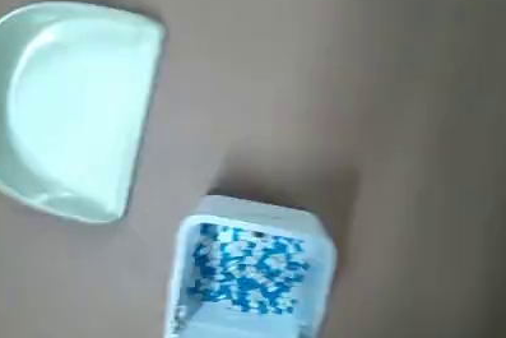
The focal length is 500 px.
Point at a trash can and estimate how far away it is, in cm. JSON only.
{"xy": [245, 309], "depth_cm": 60.1}
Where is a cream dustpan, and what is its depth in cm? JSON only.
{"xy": [73, 110], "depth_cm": 55.8}
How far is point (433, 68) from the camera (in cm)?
53.5
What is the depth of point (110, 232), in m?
0.591
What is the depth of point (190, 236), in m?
0.495
